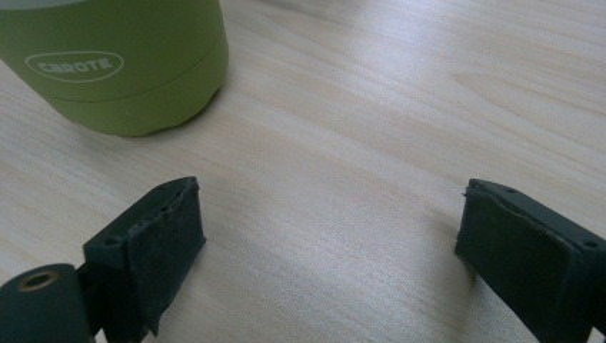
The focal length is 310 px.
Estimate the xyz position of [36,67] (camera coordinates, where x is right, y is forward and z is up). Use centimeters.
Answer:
(-7.1, 8.2, 2.7)

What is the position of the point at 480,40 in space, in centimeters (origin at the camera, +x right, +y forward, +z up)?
(8.5, 14.7, 6.2)

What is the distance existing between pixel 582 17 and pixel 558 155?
0.300 ft

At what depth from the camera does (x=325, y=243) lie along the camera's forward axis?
100mm

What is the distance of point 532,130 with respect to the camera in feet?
0.40

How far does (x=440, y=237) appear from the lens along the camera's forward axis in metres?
0.10

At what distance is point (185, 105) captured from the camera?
0.358ft

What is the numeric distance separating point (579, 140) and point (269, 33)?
5.43 inches

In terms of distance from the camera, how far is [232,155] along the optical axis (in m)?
0.12

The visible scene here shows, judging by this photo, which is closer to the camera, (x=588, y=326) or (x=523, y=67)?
(x=588, y=326)

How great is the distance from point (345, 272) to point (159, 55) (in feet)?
0.28

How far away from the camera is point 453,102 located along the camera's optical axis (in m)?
0.13

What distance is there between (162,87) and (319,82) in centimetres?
6.4

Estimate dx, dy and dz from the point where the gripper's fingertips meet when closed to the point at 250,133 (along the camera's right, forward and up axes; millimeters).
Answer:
(-29, 8, 21)

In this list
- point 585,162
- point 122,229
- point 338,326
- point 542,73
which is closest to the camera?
point 122,229

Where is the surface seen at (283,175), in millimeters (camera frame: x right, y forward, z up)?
(-7, 112, -1)

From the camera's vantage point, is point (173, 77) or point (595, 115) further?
point (595, 115)

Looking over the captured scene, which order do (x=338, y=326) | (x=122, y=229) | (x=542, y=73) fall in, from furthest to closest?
(x=542, y=73) → (x=338, y=326) → (x=122, y=229)

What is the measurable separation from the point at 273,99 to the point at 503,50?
0.361ft

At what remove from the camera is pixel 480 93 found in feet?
0.43

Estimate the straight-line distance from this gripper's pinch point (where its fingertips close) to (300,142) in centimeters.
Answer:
2.1

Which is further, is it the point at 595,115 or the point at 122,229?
the point at 595,115

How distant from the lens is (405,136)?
0.394 ft

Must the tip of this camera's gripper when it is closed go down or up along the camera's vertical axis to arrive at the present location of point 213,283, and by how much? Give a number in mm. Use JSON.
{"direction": "down", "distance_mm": 27}

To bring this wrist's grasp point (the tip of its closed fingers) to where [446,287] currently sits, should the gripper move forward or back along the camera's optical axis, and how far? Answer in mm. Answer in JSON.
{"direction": "back", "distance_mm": 19}

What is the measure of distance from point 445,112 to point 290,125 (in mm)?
63

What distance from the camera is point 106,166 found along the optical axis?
0.11m
